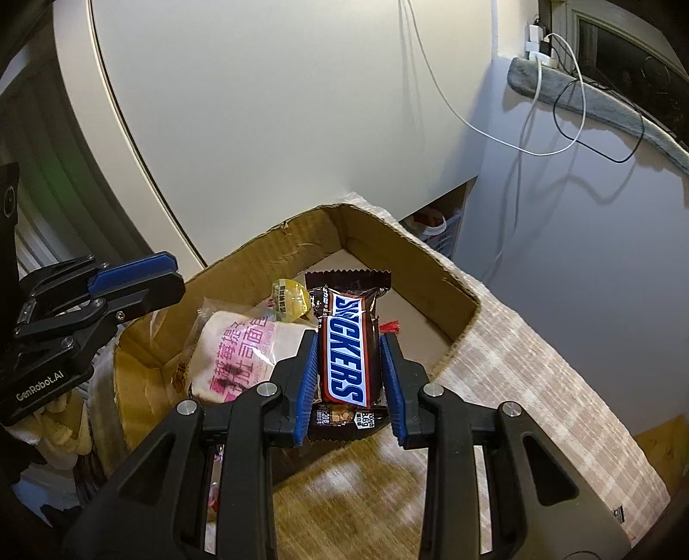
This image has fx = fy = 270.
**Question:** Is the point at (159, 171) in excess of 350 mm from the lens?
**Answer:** No.

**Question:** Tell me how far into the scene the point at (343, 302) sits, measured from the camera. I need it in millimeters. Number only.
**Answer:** 120

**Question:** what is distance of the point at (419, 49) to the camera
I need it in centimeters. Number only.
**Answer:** 27.6

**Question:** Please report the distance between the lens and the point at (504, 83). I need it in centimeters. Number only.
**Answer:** 37.3

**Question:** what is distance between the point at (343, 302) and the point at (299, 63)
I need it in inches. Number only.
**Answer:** 10.3

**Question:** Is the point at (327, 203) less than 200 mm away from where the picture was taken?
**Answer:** No.

